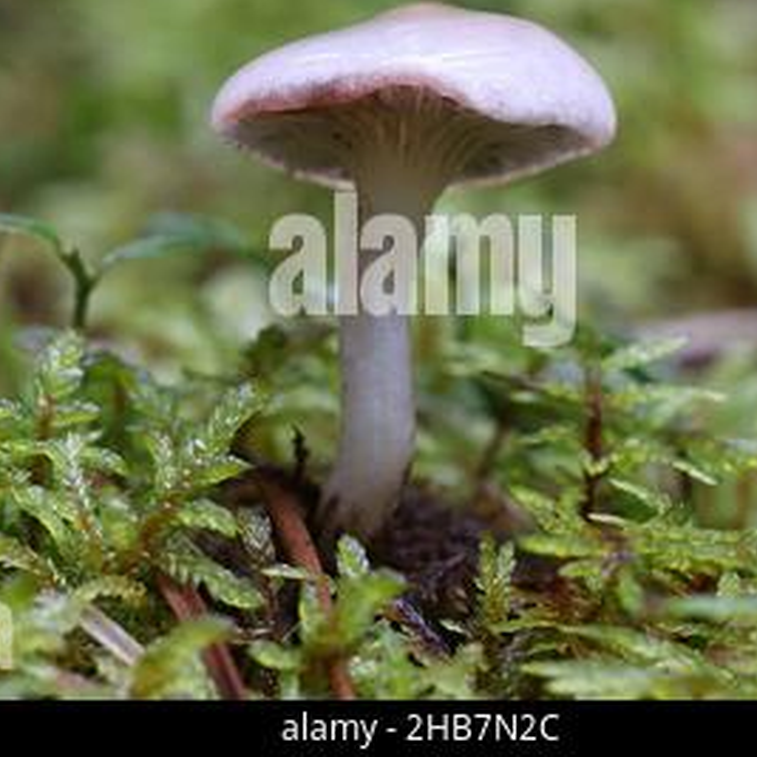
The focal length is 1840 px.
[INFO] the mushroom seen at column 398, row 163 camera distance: 16cm.
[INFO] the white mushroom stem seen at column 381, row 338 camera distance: 17cm.
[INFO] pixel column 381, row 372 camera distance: 16cm.
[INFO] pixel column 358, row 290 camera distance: 17cm.
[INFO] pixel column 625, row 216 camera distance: 29cm.
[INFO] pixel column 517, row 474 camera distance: 18cm.
